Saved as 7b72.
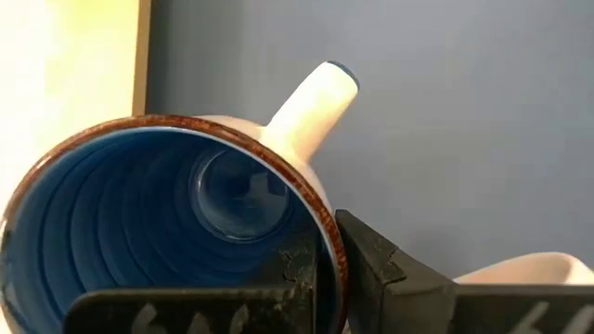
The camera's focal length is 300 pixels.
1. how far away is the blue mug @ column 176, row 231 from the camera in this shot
12.5 centimeters
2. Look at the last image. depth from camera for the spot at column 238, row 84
23.7 centimeters
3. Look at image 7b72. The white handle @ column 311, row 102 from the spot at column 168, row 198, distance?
7.2 centimeters
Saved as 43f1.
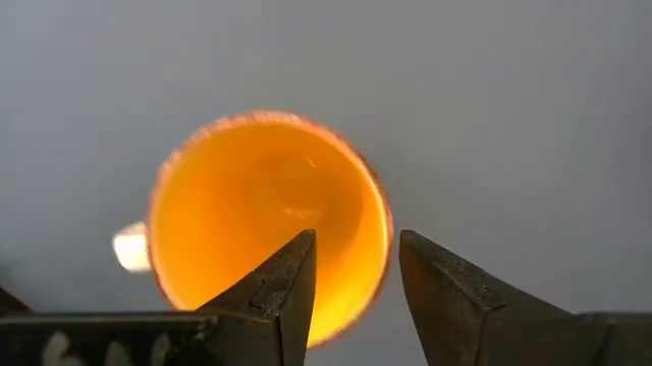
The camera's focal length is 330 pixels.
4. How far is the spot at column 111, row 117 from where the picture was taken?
21.1 centimeters
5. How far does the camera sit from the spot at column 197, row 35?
20.6 centimeters
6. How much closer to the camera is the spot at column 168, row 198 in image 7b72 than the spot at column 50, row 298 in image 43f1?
10.3 centimeters
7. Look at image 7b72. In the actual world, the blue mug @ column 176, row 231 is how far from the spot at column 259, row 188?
3.9 centimeters
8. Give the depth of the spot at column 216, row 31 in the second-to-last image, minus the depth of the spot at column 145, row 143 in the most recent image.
3.6 centimeters
